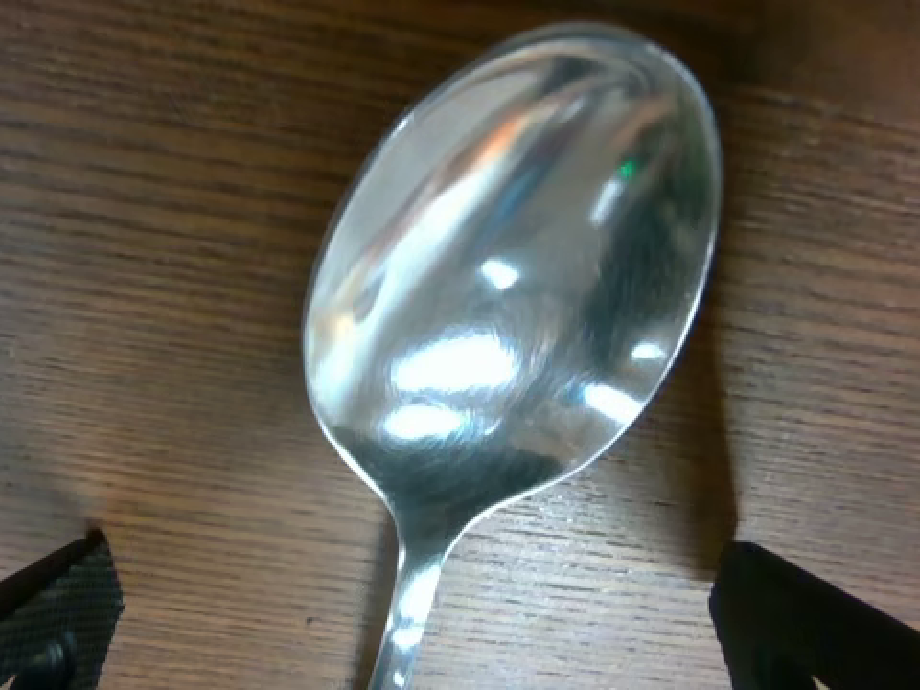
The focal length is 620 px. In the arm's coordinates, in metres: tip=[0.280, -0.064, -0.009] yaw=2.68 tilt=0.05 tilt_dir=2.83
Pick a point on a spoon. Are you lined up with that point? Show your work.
Spoon: pixel (510, 275)
Spot straight below the gripper: (407, 570)
Gap right in the picture ≈ 0.010 m
Gap up in the picture ≈ 0.050 m
Picture right, in the arm's axes = (cos(yaw), sin(yaw)) = (cos(2.68), sin(2.68)) = (-0.895, 0.445)
Picture up, in the arm's axes = (-sin(yaw), cos(yaw)) = (-0.445, -0.895)
Move = gap right × picture right + gap up × picture up = 0.010 × (-0.895, 0.445) + 0.050 × (-0.445, -0.895) = (-0.031, -0.040) m
New position = tip + move = (0.280, -0.064) + (-0.031, -0.040) = (0.249, -0.104) m
Length of the move = √((-0.031)² + (-0.040)²) = 0.051 m
Lined up (within 0.02 m)? 0.051 ≥ 0.02, so no
